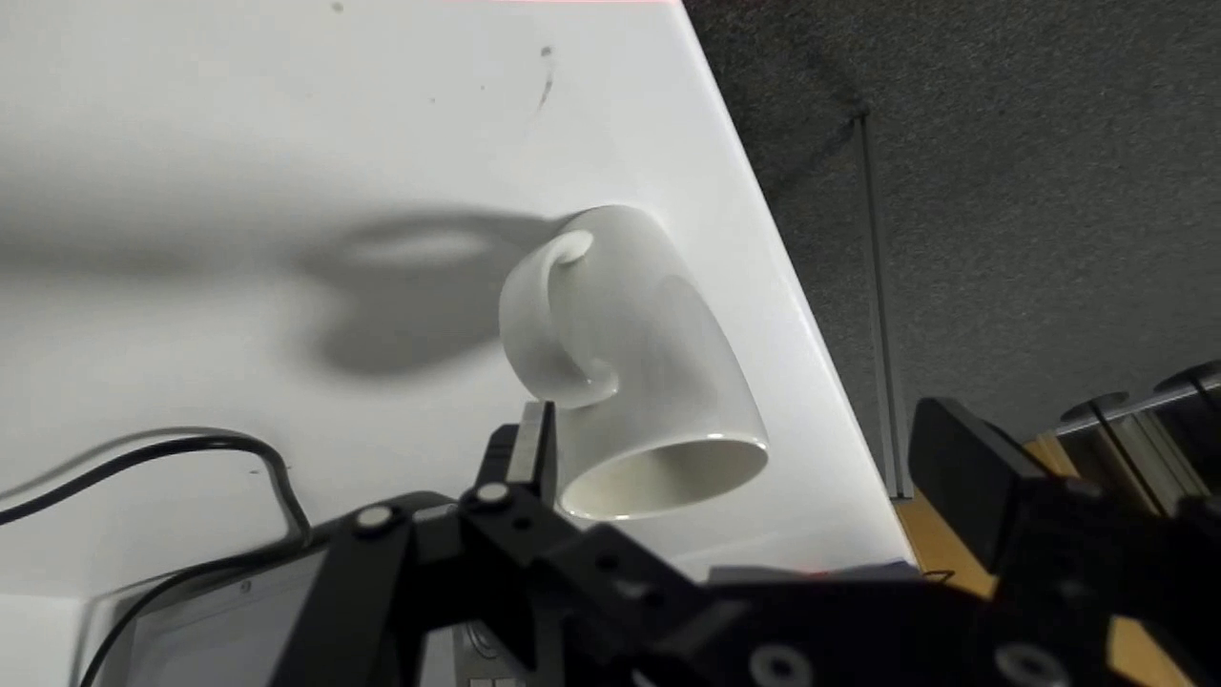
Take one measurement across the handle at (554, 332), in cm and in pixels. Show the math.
Actual size ≈ 4.9 cm
Opposite edges: (539, 247), (568, 407)
Apparent size = sqrt((568 - 539)^2 + (407 - 247)^2) = 163 px
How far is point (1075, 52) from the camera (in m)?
1.415
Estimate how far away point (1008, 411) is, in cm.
336.9
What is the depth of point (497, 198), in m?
0.232
